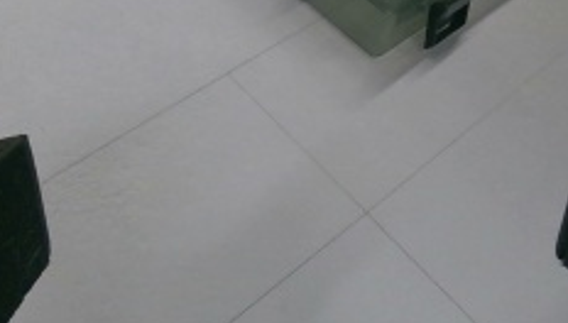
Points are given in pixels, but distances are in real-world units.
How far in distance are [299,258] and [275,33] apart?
119 millimetres

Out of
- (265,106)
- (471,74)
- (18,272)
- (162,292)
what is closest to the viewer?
(18,272)

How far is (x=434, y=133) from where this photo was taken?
24.6 centimetres

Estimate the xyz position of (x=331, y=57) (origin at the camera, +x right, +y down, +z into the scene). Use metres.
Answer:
(0.023, -0.050, 0.264)

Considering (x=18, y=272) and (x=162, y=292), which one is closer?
(x=18, y=272)

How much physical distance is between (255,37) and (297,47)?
2.1cm

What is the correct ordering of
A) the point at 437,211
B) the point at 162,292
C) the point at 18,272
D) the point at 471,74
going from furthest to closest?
the point at 471,74 > the point at 437,211 > the point at 162,292 > the point at 18,272

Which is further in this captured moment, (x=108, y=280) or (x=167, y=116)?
(x=167, y=116)

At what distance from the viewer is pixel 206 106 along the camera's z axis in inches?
9.52

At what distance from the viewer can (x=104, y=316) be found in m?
0.188

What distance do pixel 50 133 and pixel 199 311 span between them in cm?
10.3

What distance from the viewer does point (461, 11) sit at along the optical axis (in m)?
0.260

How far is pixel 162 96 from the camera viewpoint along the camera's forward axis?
243 millimetres

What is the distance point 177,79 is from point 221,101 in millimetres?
24

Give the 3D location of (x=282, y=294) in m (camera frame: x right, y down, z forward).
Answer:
(-0.001, 0.051, 0.199)

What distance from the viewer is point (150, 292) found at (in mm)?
195

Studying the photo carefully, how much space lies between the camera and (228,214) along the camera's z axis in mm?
215

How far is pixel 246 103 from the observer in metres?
0.245

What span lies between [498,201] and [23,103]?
8.33 inches

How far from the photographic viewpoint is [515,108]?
257mm

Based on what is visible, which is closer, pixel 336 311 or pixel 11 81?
pixel 336 311

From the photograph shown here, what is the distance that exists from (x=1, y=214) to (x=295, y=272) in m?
0.140

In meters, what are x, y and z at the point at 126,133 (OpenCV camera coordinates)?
(-0.069, -0.012, 0.231)
